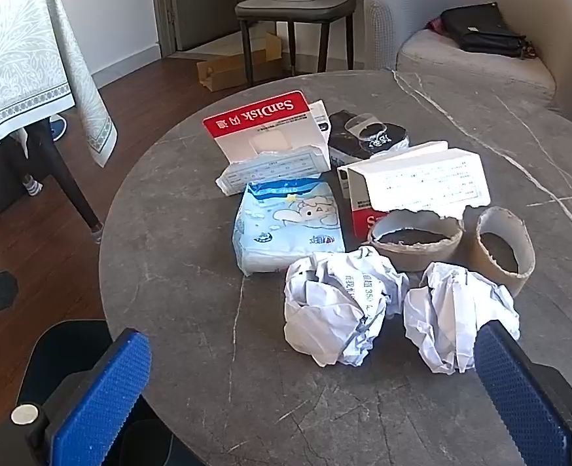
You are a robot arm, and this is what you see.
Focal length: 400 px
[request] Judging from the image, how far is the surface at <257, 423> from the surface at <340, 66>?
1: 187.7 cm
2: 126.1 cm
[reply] 1: 187.7 cm
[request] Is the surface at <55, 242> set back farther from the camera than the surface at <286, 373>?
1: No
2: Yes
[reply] 2: Yes
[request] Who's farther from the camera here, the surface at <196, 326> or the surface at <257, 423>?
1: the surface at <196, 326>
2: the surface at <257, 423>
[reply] 1: the surface at <196, 326>
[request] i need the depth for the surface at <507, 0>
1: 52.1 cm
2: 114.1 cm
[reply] 2: 114.1 cm
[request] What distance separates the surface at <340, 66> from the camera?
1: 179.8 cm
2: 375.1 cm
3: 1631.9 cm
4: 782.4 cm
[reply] 1: 179.8 cm
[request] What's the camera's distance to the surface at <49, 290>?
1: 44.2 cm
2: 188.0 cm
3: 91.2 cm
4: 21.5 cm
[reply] 3: 91.2 cm
